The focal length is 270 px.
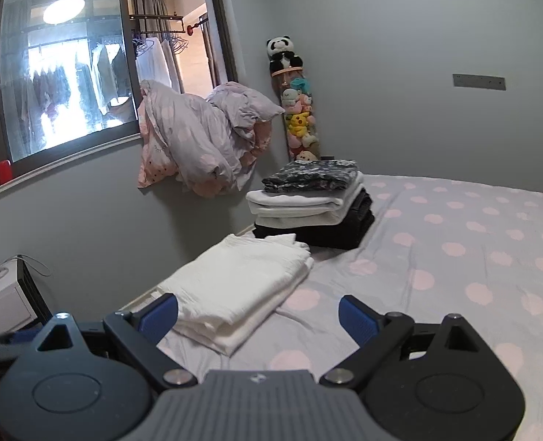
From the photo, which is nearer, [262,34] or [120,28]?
[120,28]

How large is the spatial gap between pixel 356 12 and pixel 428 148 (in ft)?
3.827

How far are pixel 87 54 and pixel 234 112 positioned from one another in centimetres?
132.4

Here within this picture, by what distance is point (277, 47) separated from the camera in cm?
189.9

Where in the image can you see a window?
(63, 81)

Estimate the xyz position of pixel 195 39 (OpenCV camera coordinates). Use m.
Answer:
(-0.873, -2.189, 2.689)

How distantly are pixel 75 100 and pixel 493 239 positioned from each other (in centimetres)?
240.0

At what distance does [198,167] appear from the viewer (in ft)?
4.067

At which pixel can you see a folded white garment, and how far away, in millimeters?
(242, 282), 549 millimeters

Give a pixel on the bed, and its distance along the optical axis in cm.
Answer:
(465,264), 54.3 cm

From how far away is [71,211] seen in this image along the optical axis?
1056mm

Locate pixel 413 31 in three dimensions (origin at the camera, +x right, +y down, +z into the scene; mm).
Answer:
(1025, -1356, 1417)

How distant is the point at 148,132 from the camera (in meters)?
1.275

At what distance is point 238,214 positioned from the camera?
1940 millimetres

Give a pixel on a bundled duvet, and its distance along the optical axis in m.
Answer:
(206, 140), 1.269 m

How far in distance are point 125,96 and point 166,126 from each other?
1.732 feet

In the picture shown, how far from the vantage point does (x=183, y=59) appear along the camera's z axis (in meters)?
2.611

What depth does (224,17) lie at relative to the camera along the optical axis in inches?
67.21

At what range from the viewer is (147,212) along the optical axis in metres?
1.393

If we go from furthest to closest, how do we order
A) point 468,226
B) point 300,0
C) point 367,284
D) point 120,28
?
1. point 300,0
2. point 120,28
3. point 468,226
4. point 367,284

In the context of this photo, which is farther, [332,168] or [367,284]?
[332,168]
